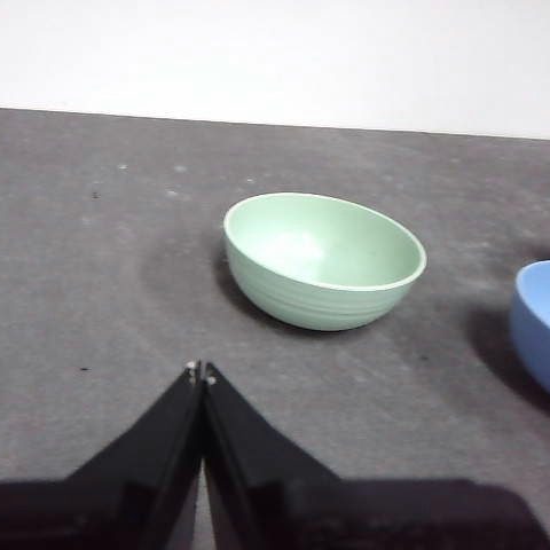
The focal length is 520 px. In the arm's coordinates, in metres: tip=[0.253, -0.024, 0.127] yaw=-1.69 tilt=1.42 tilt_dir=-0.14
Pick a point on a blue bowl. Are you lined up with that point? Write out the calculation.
Blue bowl: at (527, 320)
Going straight down, the gripper lands: below the picture
Offset right in the picture ≈ 0.200 m
Offset up in the picture ≈ 0.152 m
Picture right, in the arm's axes = (cos(yaw), sin(yaw)) = (cos(-1.69), sin(-1.69)) = (-0.119, -0.993)
Picture up, in the arm's axes = (-sin(yaw), cos(yaw)) = (0.993, -0.119)
Move = offset right × picture right + offset up × picture up = 0.200 × (-0.119, -0.993) + 0.152 × (0.993, -0.119) = (0.127, -0.217) m
Target = tip + move = (0.253, -0.024) + (0.127, -0.217) = (0.380, -0.241) m
Distance to move = √(0.127² + (-0.217)²) = 0.251 m
Lined up (within 0.02 m)? 0.251 ≥ 0.02, so no
